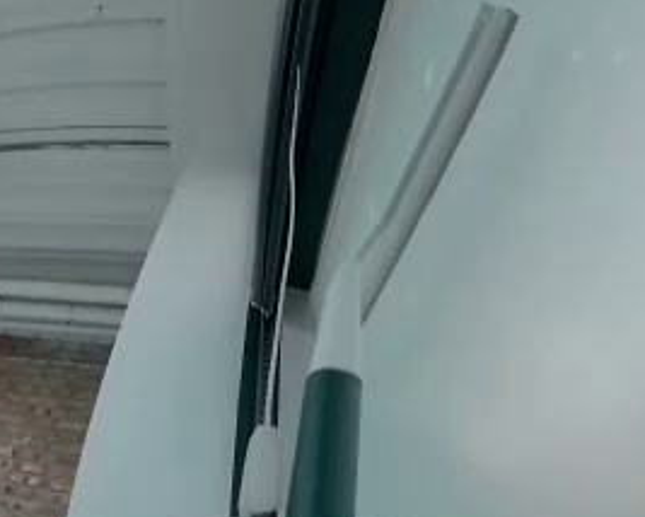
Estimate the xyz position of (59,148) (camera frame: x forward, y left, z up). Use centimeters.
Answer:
(145.0, 115.6, 54.4)

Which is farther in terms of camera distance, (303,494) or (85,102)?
(85,102)

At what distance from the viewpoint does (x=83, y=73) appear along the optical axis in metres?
1.285

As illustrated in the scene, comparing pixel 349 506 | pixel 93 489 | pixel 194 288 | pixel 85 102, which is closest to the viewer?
pixel 349 506

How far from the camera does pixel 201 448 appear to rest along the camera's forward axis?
482 mm

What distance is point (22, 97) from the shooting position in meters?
1.296

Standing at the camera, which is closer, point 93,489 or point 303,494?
point 303,494

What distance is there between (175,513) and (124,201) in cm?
158.0

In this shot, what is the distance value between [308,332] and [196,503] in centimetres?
31.9

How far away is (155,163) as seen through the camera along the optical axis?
154.6 cm

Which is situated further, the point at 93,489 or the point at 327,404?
the point at 93,489

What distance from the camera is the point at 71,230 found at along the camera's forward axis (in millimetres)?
1718

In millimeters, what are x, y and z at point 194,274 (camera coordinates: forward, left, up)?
(748, 268, -27)

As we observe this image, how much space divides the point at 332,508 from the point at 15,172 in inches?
82.51

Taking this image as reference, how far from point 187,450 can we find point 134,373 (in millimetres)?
174

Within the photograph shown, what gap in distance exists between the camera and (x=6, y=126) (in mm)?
1354

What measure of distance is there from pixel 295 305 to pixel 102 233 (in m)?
1.573

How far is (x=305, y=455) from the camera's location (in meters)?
0.096

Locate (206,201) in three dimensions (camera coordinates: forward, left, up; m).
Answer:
(0.943, 0.298, 0.153)

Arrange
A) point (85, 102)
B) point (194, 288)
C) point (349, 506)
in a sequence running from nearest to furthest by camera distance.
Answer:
point (349, 506)
point (194, 288)
point (85, 102)

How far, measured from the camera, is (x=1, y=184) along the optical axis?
1511mm

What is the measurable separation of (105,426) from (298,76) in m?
0.570

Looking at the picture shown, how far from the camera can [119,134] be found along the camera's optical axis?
1.461 metres
